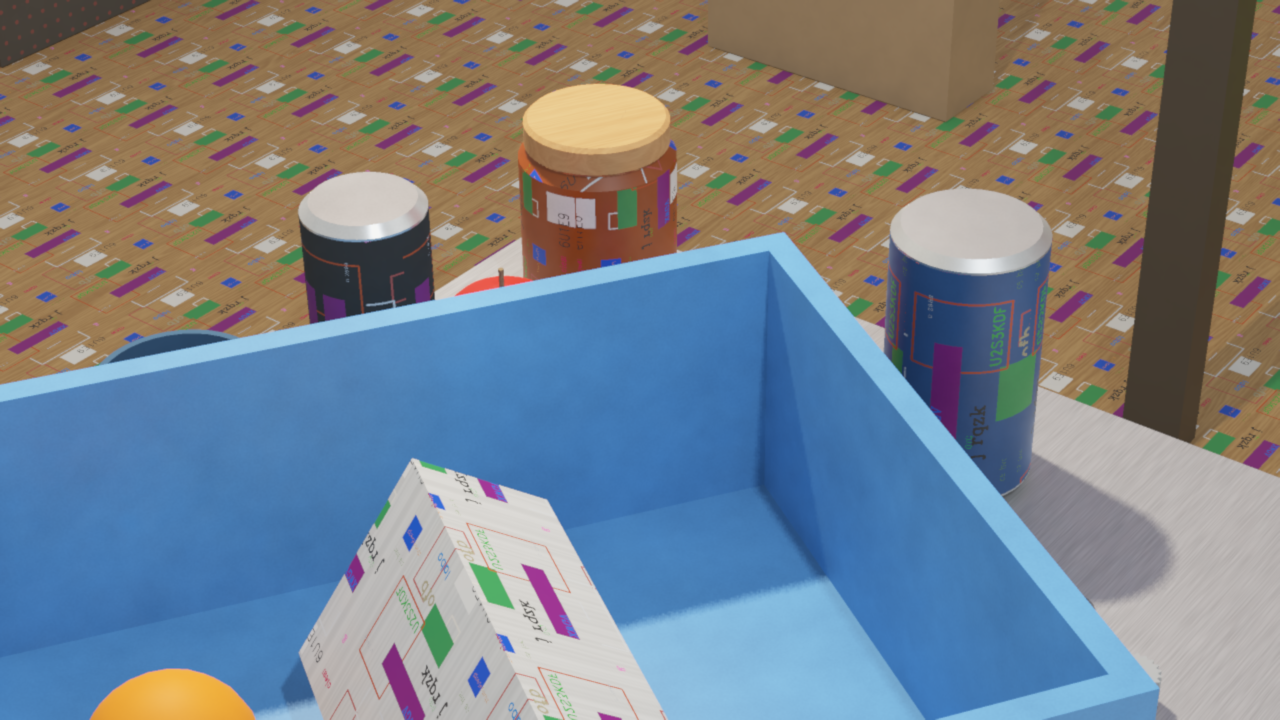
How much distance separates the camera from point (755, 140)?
320.9cm

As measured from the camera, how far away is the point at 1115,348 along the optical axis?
2767mm

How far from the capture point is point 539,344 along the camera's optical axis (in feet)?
3.092

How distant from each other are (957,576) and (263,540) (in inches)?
11.16

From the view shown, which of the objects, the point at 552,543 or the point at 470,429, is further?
the point at 470,429

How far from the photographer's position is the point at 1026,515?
100.7 cm

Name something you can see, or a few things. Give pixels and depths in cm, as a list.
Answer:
- jar (596,180): 109.5 cm

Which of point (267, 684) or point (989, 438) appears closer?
point (267, 684)

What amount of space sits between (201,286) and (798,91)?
915mm

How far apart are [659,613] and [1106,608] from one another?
0.180 m

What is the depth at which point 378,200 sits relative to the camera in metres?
0.967

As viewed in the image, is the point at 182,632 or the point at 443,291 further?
the point at 443,291

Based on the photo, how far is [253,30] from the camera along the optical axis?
3.517 metres

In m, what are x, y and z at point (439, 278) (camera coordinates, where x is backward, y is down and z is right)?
(-2.917, -0.100, -0.246)

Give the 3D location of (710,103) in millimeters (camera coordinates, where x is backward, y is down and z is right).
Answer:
(-3302, -357, 98)

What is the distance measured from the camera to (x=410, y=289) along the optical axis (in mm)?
971

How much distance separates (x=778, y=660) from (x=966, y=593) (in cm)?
11.5

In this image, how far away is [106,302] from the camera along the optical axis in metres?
2.879
